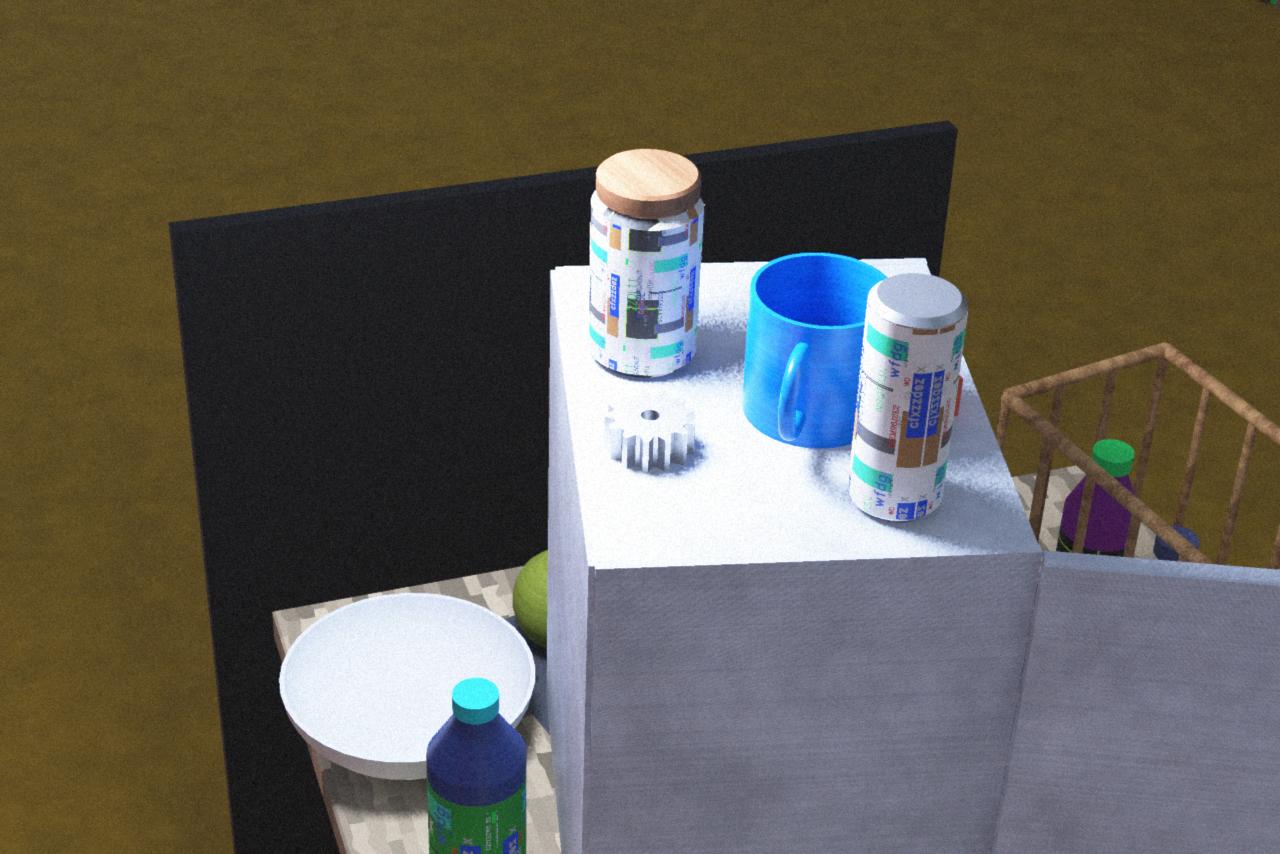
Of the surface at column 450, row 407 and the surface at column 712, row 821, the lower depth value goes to the surface at column 712, row 821.
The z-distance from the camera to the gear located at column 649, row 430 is 125 centimetres.
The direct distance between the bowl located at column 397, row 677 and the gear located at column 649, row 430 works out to 48 centimetres.
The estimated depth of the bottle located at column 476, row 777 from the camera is 140 centimetres.
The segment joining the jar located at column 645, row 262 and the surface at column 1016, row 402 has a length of 43 centimetres.
